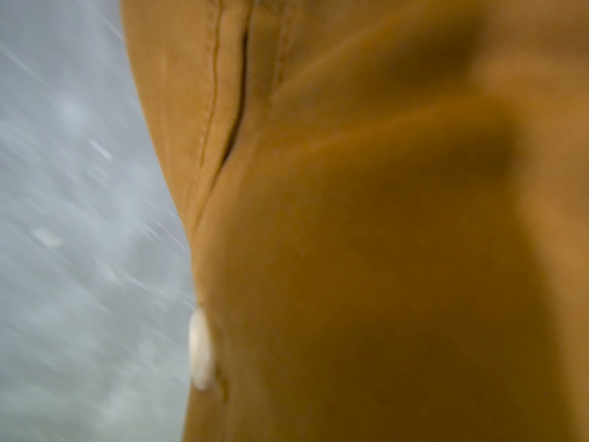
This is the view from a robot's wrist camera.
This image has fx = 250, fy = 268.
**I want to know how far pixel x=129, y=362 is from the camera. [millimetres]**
136 mm

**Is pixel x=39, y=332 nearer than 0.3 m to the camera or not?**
Yes

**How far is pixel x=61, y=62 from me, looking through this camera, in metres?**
0.094 m

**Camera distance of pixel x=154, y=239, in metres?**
0.126 m

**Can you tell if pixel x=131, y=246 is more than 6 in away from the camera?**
No

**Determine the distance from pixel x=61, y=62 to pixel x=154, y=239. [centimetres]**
6.8 cm

